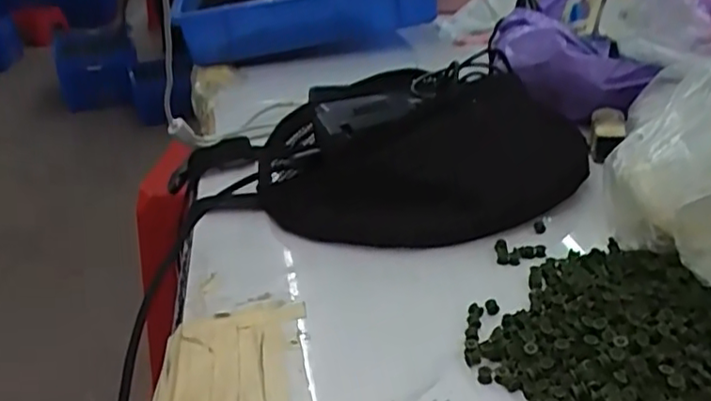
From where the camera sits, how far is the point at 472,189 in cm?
44.9

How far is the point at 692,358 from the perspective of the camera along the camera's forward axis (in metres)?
0.32

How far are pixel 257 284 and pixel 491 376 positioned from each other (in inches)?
6.34

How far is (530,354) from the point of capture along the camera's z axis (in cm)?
33.6

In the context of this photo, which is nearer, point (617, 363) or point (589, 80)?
point (617, 363)

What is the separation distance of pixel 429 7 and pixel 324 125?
0.53m

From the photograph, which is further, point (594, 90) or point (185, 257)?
point (594, 90)

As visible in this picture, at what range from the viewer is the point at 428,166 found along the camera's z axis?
0.45 metres

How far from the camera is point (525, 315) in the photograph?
0.37 meters

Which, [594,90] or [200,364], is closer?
[200,364]

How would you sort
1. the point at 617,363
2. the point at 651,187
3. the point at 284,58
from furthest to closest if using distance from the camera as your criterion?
the point at 284,58 > the point at 651,187 > the point at 617,363

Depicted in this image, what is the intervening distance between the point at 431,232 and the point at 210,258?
154mm

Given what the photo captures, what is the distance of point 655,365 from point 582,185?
0.21 metres

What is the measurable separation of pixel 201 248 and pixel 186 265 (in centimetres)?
1.5

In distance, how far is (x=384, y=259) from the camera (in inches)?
17.59

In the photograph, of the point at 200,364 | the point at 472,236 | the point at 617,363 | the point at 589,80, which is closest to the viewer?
the point at 617,363

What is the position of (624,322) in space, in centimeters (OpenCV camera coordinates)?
(14.2, 6.4, 34.3)

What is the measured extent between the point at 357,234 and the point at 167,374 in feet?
0.56

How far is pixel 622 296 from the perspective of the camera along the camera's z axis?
0.36 metres

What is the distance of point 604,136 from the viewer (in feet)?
1.80

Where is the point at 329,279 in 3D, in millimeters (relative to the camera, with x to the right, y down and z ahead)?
(-17, 52, 429)

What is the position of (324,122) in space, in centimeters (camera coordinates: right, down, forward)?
(-2.3, -5.8, 48.5)

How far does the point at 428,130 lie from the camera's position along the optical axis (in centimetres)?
45.0
